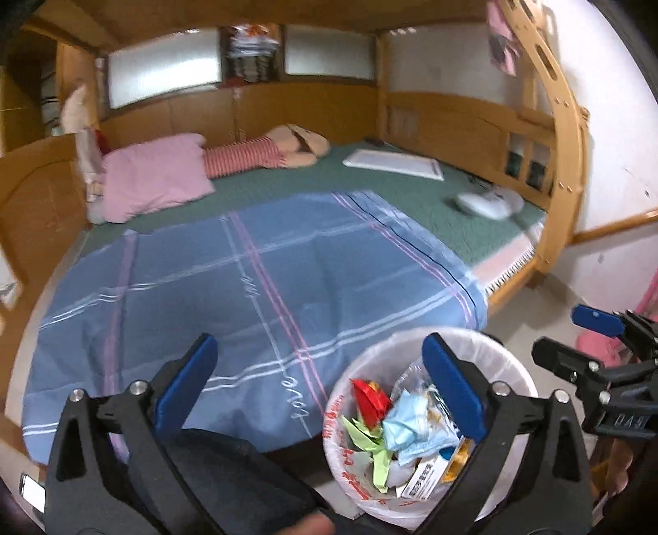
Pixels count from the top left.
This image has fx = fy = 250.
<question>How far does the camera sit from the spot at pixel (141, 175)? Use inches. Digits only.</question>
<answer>32.0</answer>
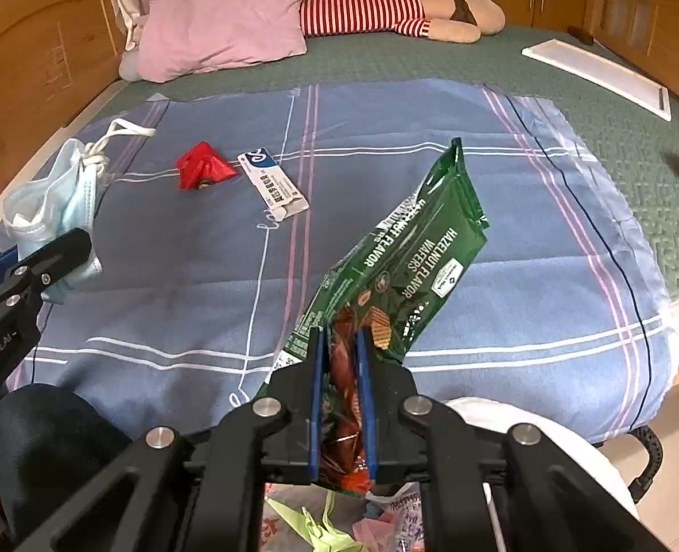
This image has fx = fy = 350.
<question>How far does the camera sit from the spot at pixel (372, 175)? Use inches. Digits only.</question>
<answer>17.1</answer>
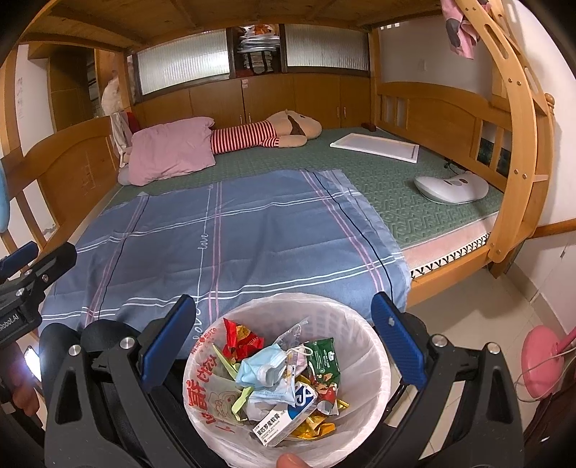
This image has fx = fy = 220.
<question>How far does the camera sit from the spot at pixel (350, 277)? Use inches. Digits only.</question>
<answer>17.0</answer>
